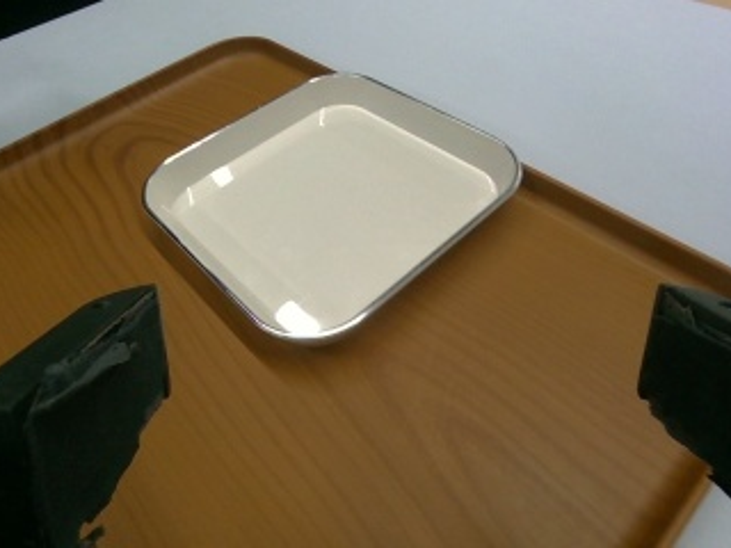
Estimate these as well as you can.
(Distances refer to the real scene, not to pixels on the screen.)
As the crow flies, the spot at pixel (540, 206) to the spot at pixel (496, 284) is 2.1 in.
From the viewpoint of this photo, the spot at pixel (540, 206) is 9.5 in away.
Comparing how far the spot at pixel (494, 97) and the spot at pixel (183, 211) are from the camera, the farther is the spot at pixel (494, 97).
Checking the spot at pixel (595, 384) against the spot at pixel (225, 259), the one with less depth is the spot at pixel (595, 384).
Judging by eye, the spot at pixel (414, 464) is 6.8 in from the camera.
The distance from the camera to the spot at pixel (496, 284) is 8.5 in.
